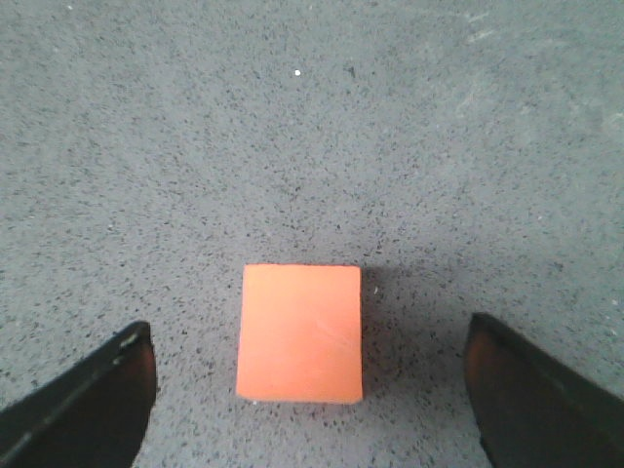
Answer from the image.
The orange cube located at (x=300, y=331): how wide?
Approximately 5.8 cm

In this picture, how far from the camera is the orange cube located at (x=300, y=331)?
Approximately 23.2 cm

